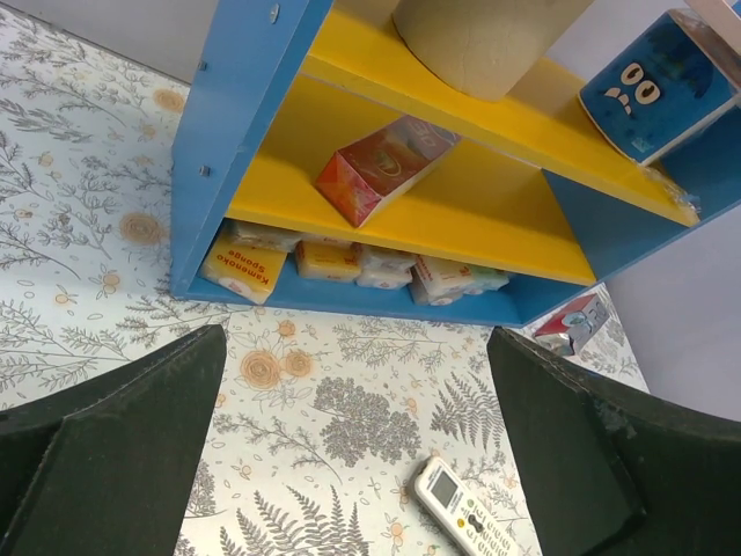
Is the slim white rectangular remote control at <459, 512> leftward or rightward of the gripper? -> right
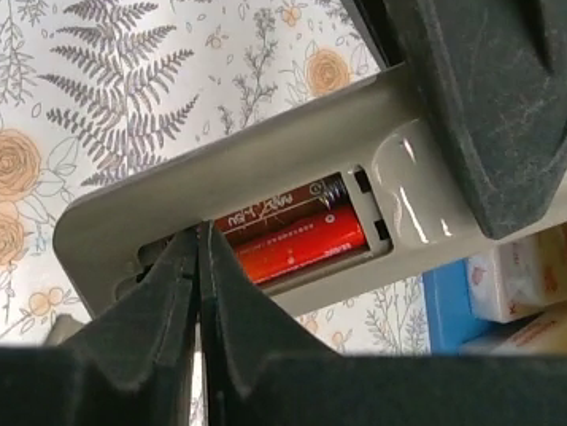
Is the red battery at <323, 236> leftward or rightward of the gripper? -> right
